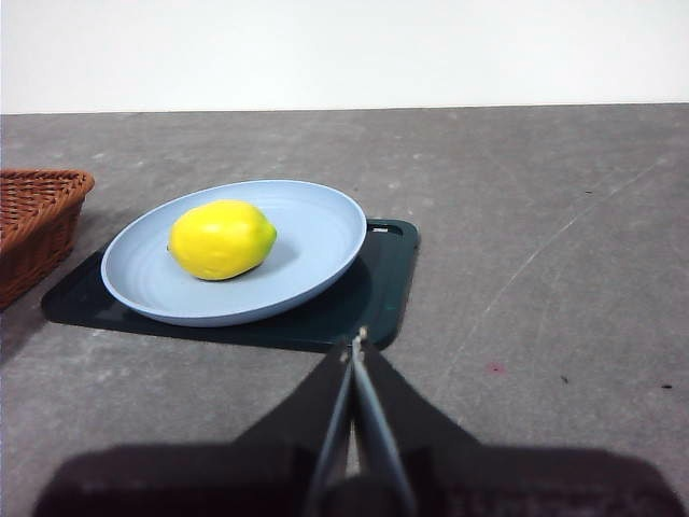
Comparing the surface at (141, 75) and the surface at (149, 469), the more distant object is the surface at (141, 75).
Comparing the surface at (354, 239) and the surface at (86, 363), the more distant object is the surface at (354, 239).
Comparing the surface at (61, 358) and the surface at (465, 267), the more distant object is the surface at (465, 267).
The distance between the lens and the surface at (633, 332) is 30.0 cm.
